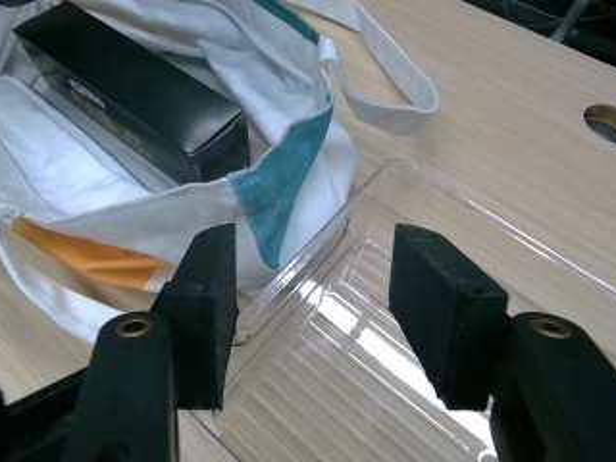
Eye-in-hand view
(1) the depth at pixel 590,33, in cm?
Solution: ~156.7 cm
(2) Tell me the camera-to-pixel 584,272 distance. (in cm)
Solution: ~28.6 cm
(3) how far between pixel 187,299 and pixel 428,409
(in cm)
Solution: ~19.8 cm
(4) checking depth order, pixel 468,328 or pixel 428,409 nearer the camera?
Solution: pixel 468,328
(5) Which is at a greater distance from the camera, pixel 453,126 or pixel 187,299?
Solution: pixel 453,126
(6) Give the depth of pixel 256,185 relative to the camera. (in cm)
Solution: ~18.1 cm
